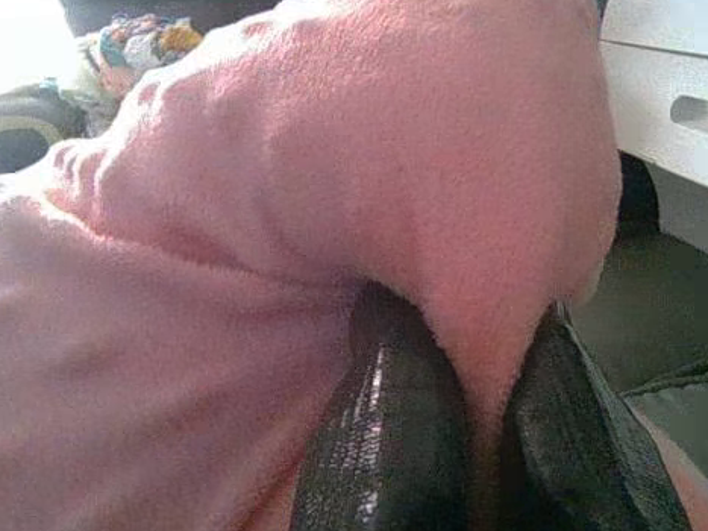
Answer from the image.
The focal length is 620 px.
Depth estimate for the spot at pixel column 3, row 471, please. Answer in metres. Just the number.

0.098

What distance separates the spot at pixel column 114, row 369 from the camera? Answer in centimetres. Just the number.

10.5

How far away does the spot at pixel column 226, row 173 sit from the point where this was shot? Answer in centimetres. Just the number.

10.1

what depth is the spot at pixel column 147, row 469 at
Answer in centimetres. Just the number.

9.4

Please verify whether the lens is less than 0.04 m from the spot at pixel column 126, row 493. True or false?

false

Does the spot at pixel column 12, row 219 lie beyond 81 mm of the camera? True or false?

true

